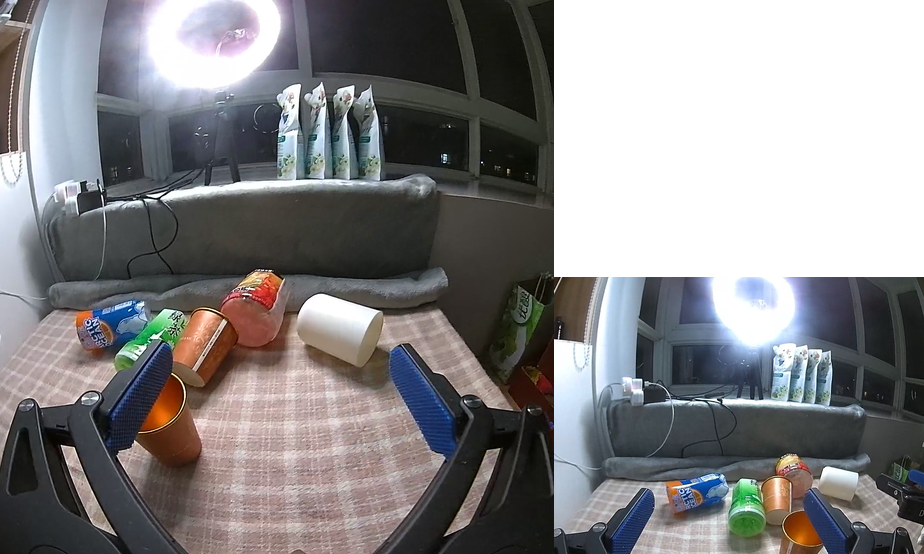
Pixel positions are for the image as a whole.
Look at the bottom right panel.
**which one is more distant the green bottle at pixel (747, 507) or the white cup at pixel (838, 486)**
I think the white cup.

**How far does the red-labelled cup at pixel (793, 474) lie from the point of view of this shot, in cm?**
Approximately 36.8 centimeters.

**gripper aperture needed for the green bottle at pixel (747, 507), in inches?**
About 2.3 inches across.

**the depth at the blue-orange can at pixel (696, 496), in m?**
It's roughly 0.329 meters from the lens.

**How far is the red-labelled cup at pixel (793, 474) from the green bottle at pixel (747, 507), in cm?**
Around 15.0 centimeters.

